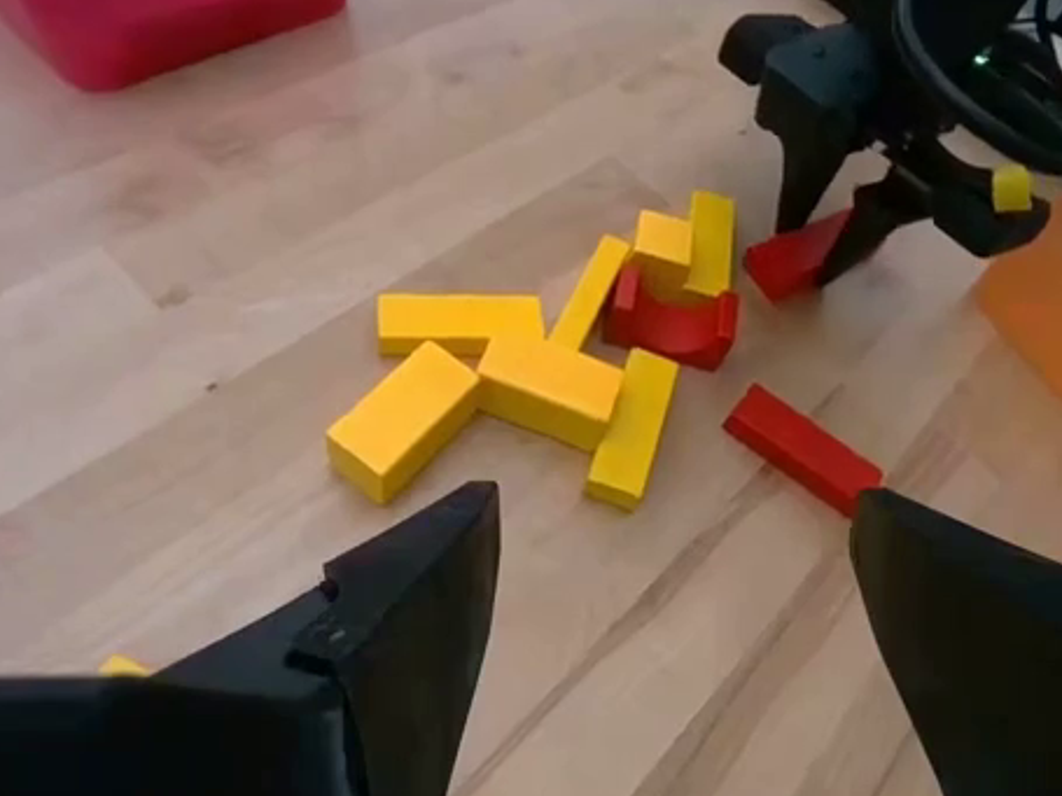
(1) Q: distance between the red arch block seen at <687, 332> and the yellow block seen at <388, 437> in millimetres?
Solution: Around 158 mm.
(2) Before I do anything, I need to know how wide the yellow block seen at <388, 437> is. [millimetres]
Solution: Around 35 mm.
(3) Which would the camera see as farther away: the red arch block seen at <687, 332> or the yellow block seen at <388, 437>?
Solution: The red arch block.
